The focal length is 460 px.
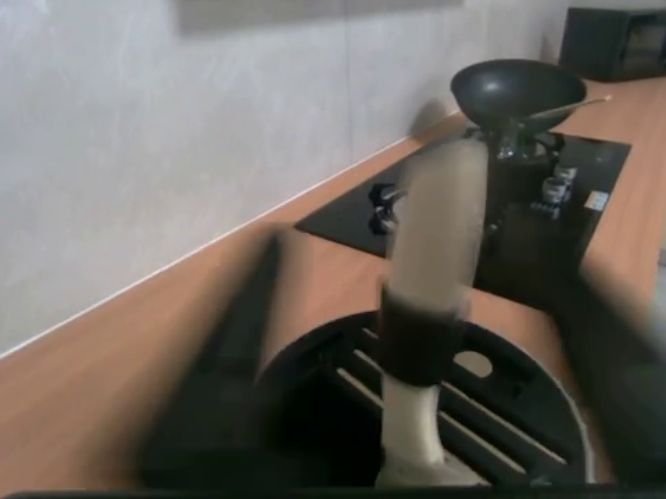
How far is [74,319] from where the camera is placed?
57.9 centimetres

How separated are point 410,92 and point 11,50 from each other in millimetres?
783

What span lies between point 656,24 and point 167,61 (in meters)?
1.50

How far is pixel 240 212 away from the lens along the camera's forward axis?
2.625 feet

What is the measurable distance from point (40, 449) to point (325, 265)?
0.38 m

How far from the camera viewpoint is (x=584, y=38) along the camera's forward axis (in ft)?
4.72

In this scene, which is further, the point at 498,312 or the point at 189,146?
the point at 189,146

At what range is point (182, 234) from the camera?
2.331 ft

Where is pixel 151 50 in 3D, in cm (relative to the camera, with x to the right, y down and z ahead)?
(-22.3, -24.6, 58.2)

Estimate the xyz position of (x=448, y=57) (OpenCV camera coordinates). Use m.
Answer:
(0.294, -0.487, 1.129)

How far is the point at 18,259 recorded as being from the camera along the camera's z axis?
534mm

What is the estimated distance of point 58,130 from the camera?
525mm

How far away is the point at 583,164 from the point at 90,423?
0.94 metres

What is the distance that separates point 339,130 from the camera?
0.93 meters

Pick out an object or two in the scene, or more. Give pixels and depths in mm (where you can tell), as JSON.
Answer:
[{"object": "microwave", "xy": [625, 39], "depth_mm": 1323}, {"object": "wok", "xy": [516, 89], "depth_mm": 1013}, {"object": "handle", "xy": [433, 237]}]

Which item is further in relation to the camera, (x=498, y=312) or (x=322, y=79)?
(x=322, y=79)

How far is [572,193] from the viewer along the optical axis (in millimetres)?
795

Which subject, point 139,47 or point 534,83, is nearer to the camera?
point 139,47
